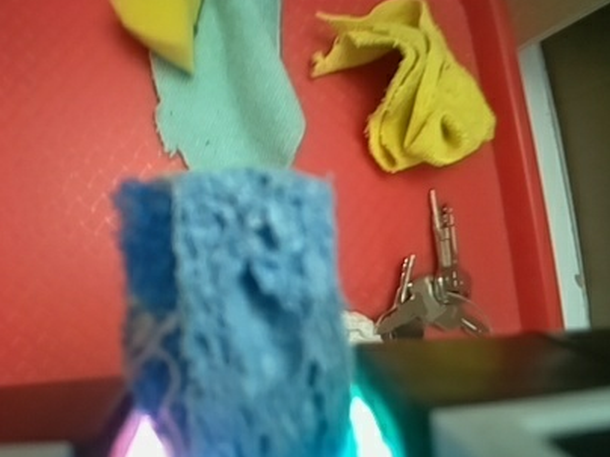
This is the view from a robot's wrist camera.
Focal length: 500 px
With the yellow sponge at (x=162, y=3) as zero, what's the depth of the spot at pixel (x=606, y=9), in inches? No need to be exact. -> 3 in
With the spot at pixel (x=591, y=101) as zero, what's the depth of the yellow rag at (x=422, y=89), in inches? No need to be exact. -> -2 in
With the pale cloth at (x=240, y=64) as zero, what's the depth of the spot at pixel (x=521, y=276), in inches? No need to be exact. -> 2 in
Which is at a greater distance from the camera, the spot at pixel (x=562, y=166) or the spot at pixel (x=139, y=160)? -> the spot at pixel (x=562, y=166)
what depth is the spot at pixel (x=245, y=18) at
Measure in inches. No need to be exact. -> 9 in
